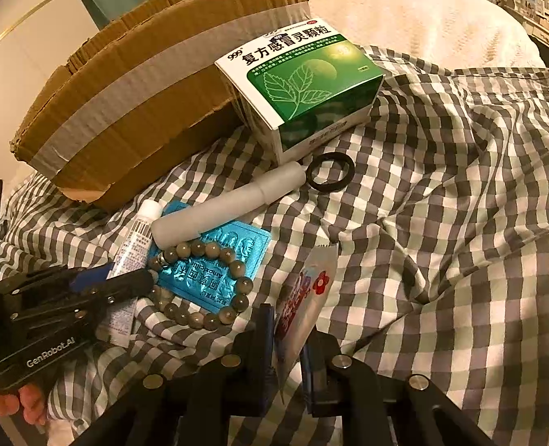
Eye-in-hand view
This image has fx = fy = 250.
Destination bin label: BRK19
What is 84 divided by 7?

It's 12.

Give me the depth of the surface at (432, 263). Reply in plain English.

The z-distance from the camera to the surface at (432, 263) is 13 cm.

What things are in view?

There is a cardboard box, a printed carton, a grey cylinder, a black ring, a beaded bracelet, a blue packet, a small white tube and a gripper over checkered cloth.

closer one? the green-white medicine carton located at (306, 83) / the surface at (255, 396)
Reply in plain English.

Comparing the green-white medicine carton located at (306, 83) with the surface at (255, 396), the nearer to the camera is the surface at (255, 396).

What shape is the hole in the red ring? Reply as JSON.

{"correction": "the ring is black, not red", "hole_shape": "round"}

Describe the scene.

Several small items lie on a rumpled black-and-white checkered cloth, including a beaded bracelet on a blue packet and a grey cylinder. A brown cardboard box and a green-and-white carton sit behind them. Black gripper parts reach in from the bottom and left.

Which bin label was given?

The bin label given is BRK19.

